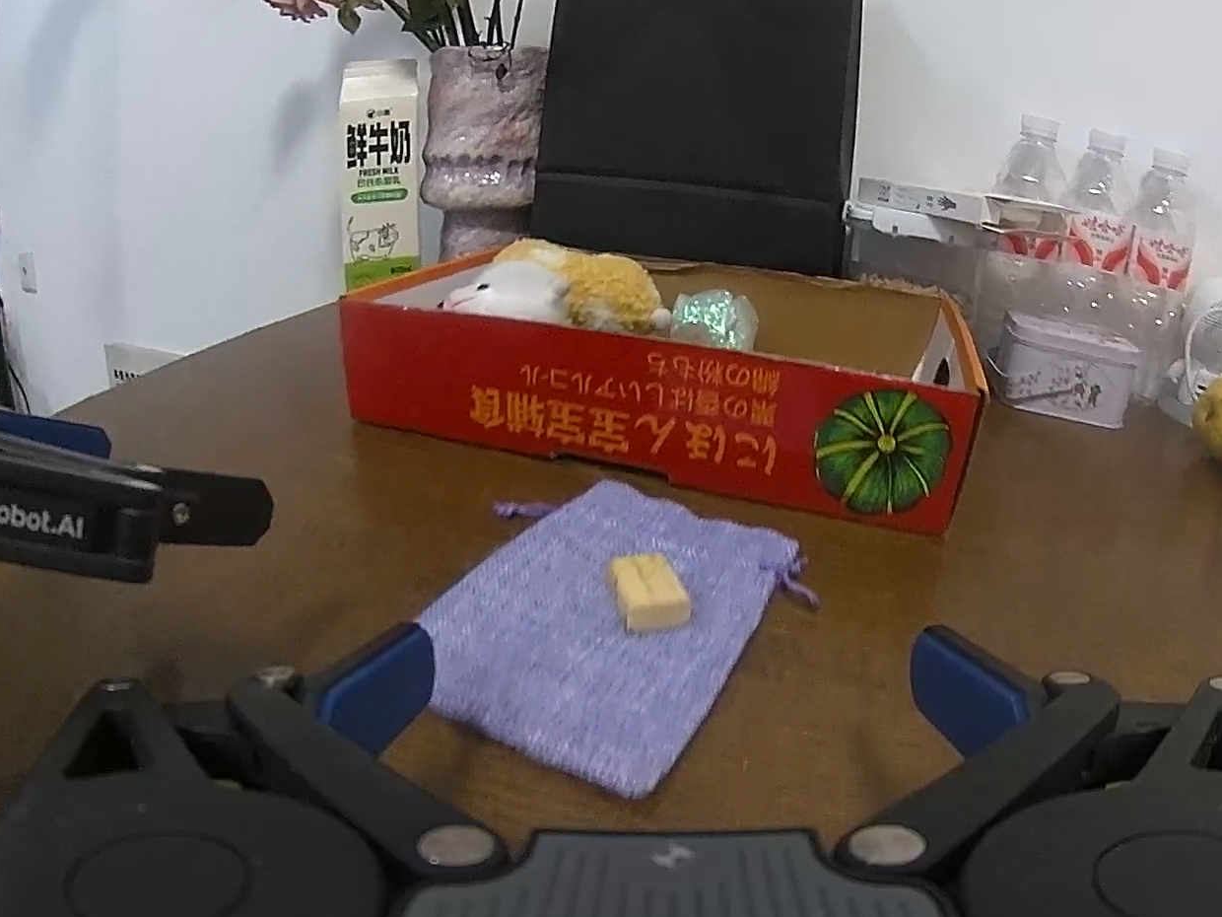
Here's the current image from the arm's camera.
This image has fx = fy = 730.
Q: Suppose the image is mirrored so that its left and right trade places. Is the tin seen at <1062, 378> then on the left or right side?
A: Left
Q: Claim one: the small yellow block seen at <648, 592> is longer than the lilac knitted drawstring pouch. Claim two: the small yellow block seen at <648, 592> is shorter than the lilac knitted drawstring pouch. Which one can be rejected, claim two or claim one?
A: Claim one
